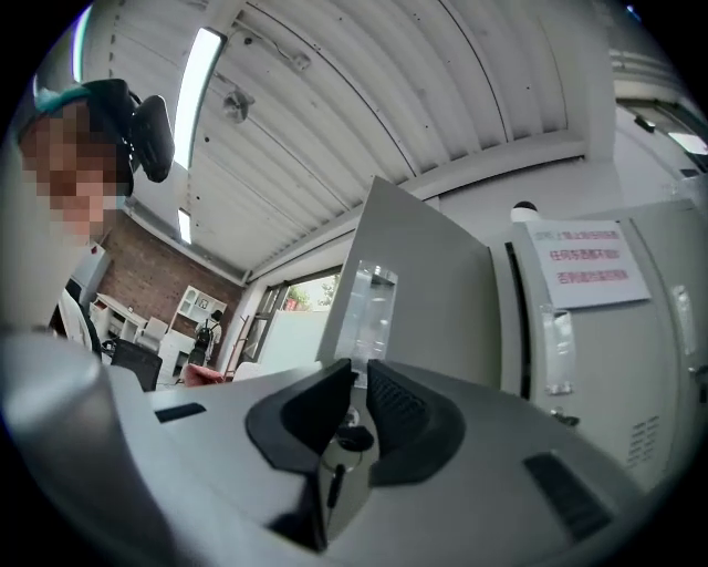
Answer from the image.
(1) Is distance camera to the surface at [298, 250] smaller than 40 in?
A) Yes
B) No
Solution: B
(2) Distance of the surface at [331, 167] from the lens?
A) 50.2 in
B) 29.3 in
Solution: A
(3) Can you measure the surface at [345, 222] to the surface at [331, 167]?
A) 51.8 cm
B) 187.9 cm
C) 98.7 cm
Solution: A
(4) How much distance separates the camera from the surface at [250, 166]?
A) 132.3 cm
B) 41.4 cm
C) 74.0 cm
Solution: A
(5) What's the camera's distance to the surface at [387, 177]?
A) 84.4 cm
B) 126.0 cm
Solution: B
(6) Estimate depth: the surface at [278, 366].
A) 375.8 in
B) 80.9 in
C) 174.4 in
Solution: B
